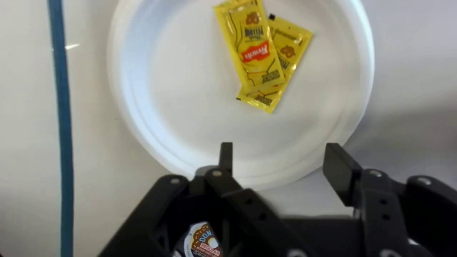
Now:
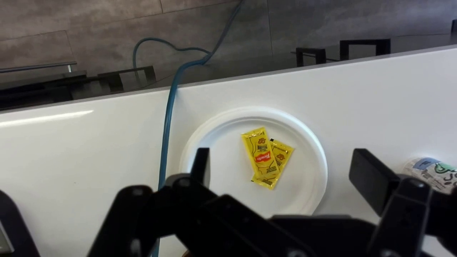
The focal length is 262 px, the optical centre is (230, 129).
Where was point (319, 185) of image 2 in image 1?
[355, 102]
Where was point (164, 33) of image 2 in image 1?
out of view
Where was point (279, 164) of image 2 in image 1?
[285, 66]
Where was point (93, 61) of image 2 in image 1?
out of view
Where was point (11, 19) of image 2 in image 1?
out of view
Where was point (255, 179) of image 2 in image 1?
[244, 96]
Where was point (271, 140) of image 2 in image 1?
[271, 17]
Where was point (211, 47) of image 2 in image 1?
out of view
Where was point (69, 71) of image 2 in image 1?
out of view
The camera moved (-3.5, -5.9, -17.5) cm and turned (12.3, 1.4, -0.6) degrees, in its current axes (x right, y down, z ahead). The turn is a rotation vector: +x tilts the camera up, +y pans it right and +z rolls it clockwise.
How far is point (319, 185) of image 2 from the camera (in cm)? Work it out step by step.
Match in image 1: (355, 102)
Lens distortion: small
With the camera's turn undone = (355, 102) rotated by (-12.3, -1.4, 0.6) degrees = (347, 160)
Disparity in x = 347 - 319 = 28 px
Pixels from centre = 347 - 230 = 117 px
Depth = (focal length · move right - pixels from centre · move ahead) / disparity = (262 · (-3.5) - 117 · (-17.5)) / 28 = (-917 - (-2047.5)) / 28 = 1130.5 / 28 = 40.4 cm
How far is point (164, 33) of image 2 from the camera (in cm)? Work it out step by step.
Match in image 1: out of view, so can't triangulate
Depth by eye ≈ 120.8 cm
